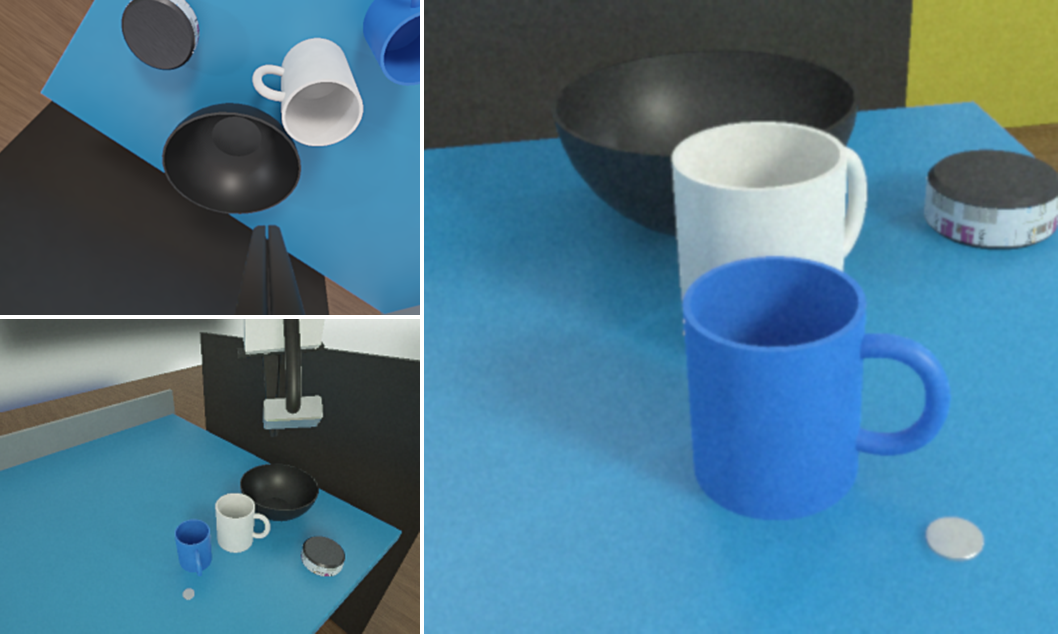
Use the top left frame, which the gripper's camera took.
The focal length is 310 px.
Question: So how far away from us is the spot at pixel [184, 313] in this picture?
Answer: about 68 centimetres

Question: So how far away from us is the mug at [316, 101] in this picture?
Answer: about 41 centimetres

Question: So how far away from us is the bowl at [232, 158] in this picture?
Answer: about 52 centimetres

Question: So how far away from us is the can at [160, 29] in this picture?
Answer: about 36 centimetres

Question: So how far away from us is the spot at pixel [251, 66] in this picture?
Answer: about 41 centimetres

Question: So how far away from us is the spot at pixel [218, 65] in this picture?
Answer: about 42 centimetres

